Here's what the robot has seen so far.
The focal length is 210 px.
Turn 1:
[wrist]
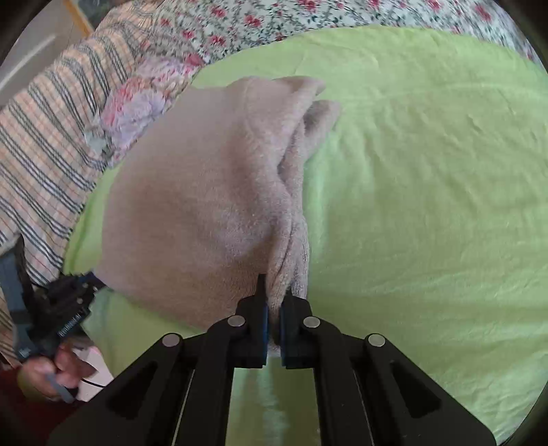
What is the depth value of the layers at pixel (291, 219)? 0.110 m
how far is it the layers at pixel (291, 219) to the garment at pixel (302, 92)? 0.142 m
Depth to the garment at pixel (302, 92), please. 0.173 m
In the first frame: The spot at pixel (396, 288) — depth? 0.097 m
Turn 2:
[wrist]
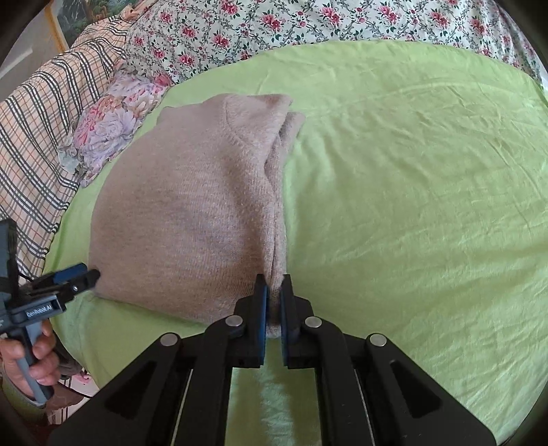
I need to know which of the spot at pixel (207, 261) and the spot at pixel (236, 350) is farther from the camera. The spot at pixel (207, 261)
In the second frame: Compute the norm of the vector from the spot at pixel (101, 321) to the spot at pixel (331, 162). 0.284 m
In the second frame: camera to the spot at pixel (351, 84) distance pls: 0.272 m
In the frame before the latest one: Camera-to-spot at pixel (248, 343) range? 0.069 m
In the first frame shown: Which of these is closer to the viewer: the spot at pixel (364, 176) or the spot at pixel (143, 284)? The spot at pixel (143, 284)
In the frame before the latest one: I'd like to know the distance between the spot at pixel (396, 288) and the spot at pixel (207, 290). 0.107 m
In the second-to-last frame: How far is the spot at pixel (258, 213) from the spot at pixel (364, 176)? 0.096 m
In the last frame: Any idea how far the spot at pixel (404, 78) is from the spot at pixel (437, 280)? 0.342 m
